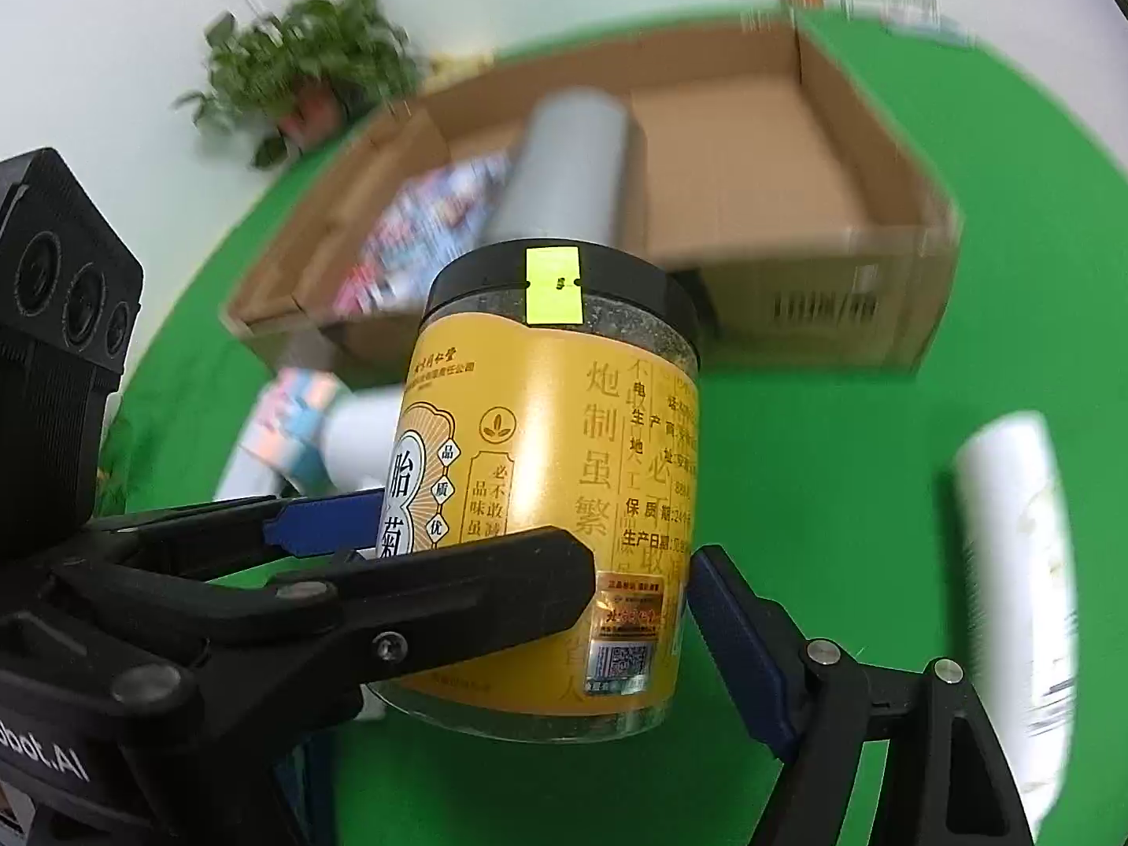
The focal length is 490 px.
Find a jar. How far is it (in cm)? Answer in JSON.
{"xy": [567, 426], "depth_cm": 10.4}
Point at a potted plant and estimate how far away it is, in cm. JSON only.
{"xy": [307, 57], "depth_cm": 63.6}
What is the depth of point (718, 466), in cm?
20.0
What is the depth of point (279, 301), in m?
0.351
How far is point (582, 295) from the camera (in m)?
0.112
